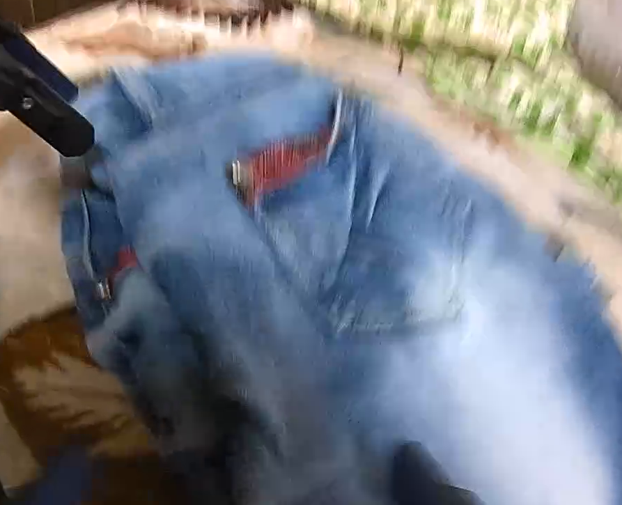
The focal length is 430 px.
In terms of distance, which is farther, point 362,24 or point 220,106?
point 362,24

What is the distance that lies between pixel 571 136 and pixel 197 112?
0.448 metres

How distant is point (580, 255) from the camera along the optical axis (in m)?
0.304

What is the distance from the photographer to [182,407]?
0.131 m

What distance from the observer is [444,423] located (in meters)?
0.144

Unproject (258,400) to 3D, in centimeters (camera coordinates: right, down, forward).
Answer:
(-1.6, 4.6, 12.9)

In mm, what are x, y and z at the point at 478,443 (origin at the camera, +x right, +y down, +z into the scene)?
(66, 68, 142)

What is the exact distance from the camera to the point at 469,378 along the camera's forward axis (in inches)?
6.17

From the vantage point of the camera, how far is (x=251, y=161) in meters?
0.175

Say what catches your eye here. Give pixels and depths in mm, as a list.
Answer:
- jeans (366, 320): 161 mm

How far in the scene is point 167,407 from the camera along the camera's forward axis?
5.20 inches

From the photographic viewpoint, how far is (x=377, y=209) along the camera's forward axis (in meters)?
0.188

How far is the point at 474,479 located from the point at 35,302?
204 millimetres

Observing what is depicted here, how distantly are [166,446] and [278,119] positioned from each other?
15.1 centimetres

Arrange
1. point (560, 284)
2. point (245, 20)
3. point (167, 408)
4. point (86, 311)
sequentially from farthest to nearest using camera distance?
point (245, 20)
point (560, 284)
point (86, 311)
point (167, 408)

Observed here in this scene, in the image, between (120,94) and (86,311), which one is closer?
(86,311)

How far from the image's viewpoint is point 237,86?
0.727 feet

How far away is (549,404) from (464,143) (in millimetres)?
274
